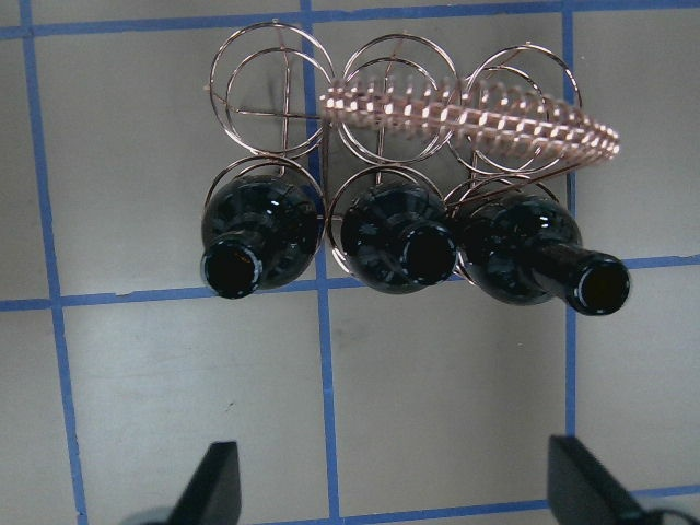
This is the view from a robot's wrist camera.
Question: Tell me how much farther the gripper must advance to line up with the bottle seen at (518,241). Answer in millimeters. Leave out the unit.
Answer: 145

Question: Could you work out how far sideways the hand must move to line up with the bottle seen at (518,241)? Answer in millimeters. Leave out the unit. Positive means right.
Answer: +86

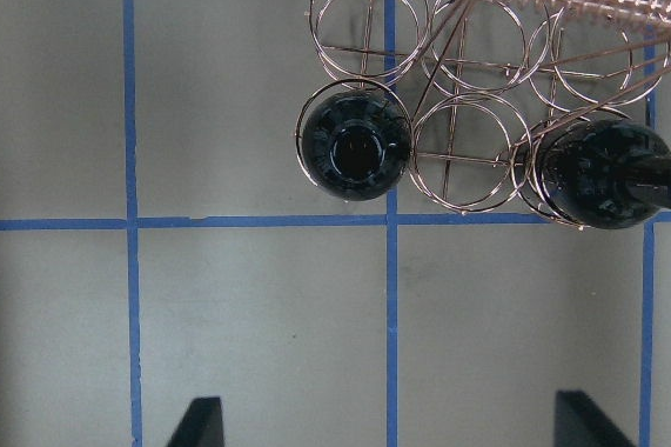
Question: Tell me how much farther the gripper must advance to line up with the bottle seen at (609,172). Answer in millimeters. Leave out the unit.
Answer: 171

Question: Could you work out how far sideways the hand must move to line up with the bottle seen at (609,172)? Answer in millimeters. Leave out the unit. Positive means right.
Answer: +146

